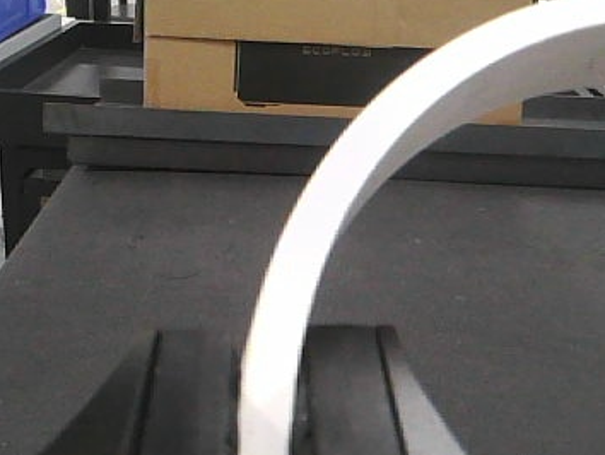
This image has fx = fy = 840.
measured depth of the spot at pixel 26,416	61.6 centimeters
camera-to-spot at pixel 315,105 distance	106.5 centimeters
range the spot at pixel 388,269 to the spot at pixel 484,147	28.5 centimeters
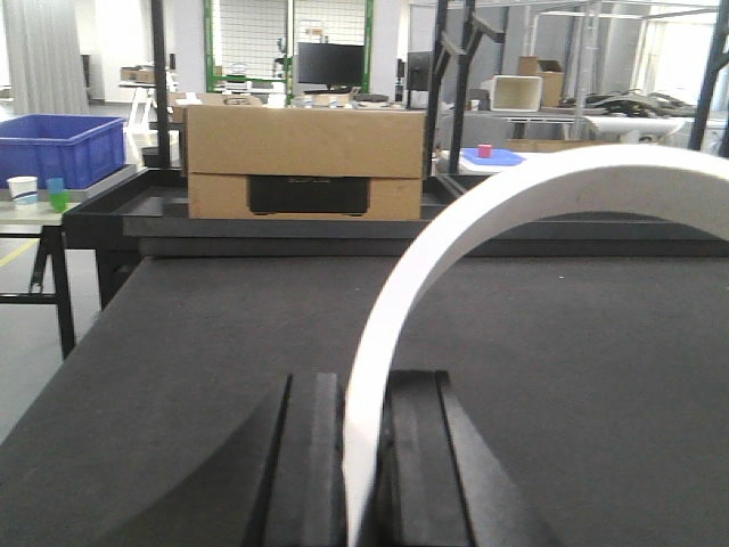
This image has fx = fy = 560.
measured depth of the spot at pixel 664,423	60.4 centimeters
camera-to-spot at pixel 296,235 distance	112.9 centimeters
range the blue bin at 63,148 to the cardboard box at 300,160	96.0 centimeters
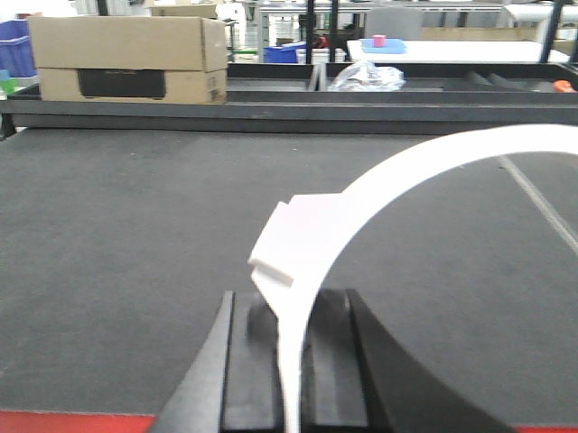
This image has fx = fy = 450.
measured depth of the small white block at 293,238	12.8 centimeters
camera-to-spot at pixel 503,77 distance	196.5 centimeters
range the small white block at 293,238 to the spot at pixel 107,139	120.1 centimeters
